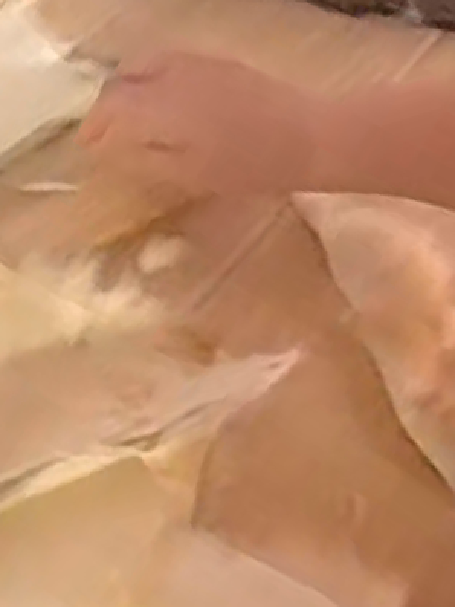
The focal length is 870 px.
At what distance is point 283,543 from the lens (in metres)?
0.449

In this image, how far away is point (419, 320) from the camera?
512 mm

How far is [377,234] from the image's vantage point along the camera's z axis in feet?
1.761

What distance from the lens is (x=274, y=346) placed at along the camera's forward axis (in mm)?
514

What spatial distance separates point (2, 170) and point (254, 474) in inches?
10.52

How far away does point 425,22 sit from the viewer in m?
0.617

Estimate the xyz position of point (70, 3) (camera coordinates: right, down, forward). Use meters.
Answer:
(-0.122, -0.234, 0.655)

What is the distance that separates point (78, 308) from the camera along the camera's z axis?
520 mm

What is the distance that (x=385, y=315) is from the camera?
51.6 cm

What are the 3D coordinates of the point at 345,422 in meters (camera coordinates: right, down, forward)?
(0.064, 0.063, 0.490)

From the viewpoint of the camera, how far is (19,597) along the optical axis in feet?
1.387

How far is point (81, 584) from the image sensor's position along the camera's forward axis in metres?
0.428

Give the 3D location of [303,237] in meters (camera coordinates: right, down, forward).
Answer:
(0.047, -0.042, 0.542)
